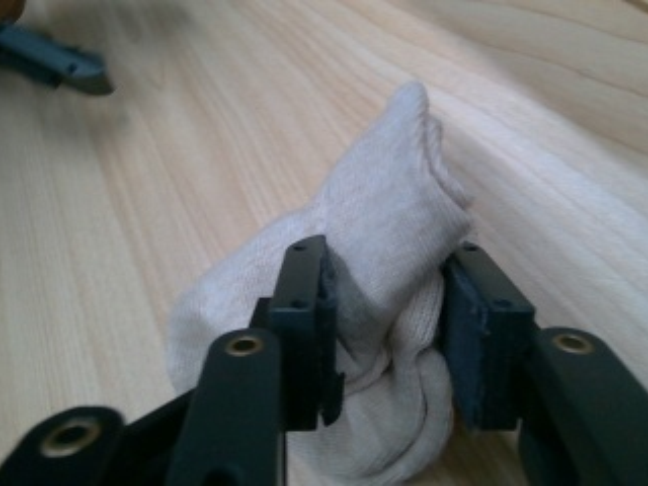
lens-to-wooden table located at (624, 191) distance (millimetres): 106
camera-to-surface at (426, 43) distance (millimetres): 151
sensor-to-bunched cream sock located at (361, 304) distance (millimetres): 85
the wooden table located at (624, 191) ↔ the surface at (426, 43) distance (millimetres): 83
